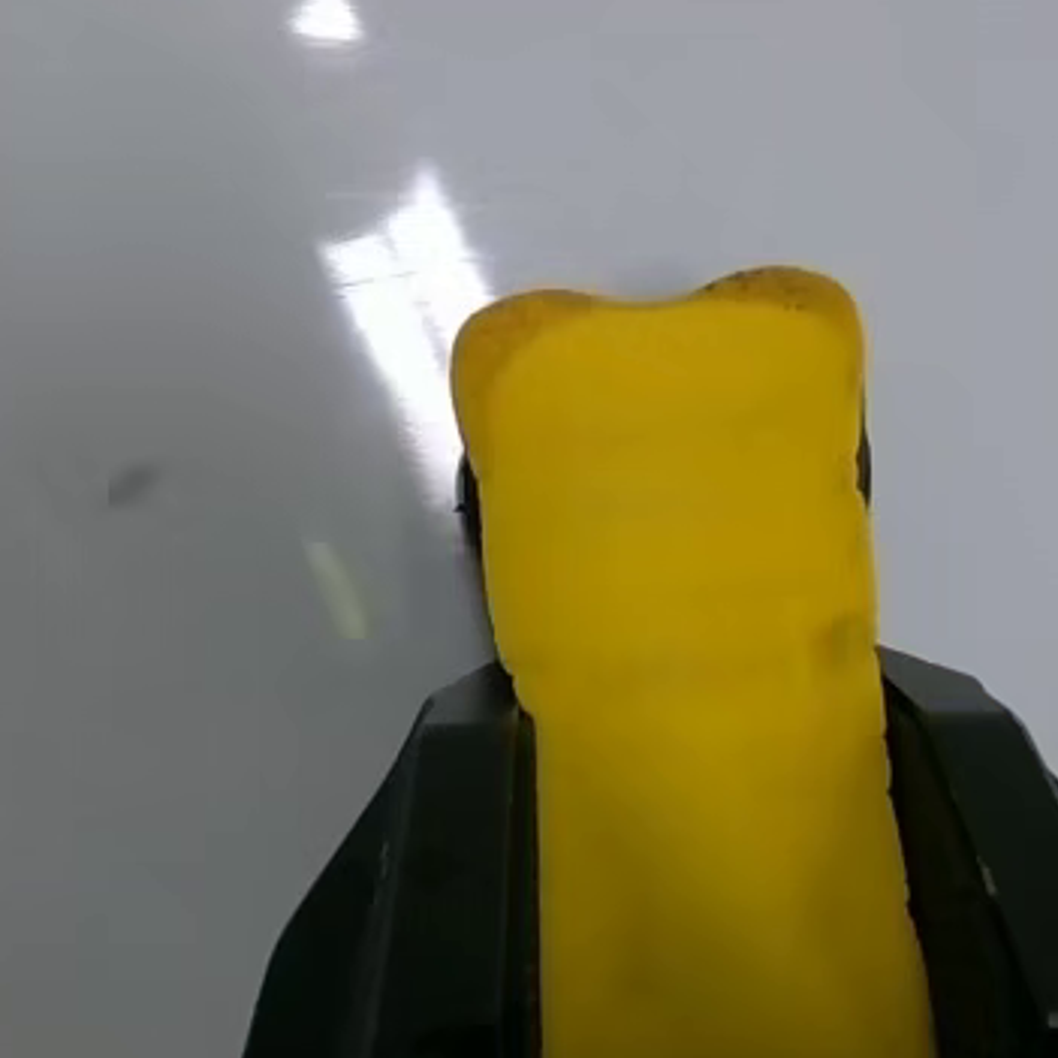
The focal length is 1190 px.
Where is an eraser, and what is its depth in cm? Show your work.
Position in the image: (688, 776)
Edges: (538, 751), (886, 716)
Size in pixels = sqrt((886 - 538)**2 + (751 - 716)**2) = 350 px
True size ~ 2.4 cm
Depth = focal length * true size / size in pixels = 1190 * 2.4 / 350 = 8.2 cm
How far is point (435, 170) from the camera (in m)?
0.121
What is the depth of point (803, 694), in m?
0.081
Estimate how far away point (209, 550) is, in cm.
11.2
